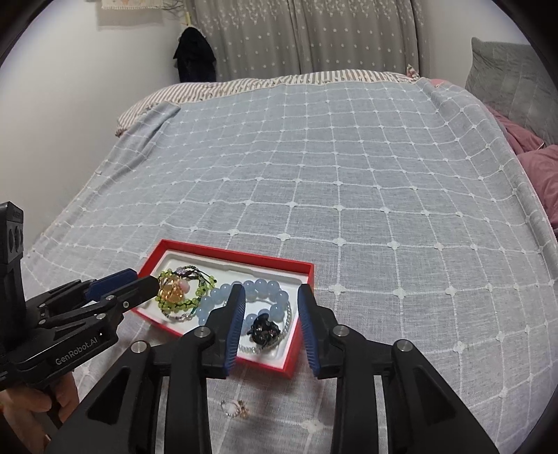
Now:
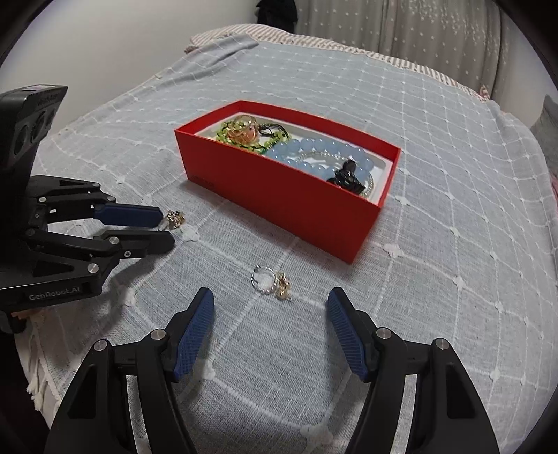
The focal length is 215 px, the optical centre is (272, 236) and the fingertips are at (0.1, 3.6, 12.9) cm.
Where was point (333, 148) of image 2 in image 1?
[251, 287]
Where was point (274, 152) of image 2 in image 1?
[202, 311]
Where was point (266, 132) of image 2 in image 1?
[193, 277]
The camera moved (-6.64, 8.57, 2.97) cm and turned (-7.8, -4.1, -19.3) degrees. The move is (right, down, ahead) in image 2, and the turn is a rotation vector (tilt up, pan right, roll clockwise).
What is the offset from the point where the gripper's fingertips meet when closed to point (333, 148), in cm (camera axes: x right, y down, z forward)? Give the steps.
Same point in image 1: (251, 287)
Lens distortion: too large to triangulate
Depth by eye ≈ 16.1 cm
Right of the camera ≈ 4.9 cm
Down from the camera ≈ -7.3 cm
From the fingertips = (right, down, depth) − fingertips = (4.9, -7.3, 16.1) − (0.1, 3.6, 12.9) = (4.8, -10.9, 3.2) cm
Would the fingertips close on that exact spot? no
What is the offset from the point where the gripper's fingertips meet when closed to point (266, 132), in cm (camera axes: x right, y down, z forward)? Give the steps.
Same point in image 1: (193, 277)
Lens distortion: too large to triangulate
Depth by eye ≈ 18.9 cm
Right of the camera ≈ -0.6 cm
Down from the camera ≈ -10.0 cm
From the fingertips = (right, down, depth) − fingertips = (-0.6, -10.0, 18.9) − (0.1, 3.6, 12.9) = (-0.7, -13.6, 6.0) cm
Would the fingertips close on that exact spot? no
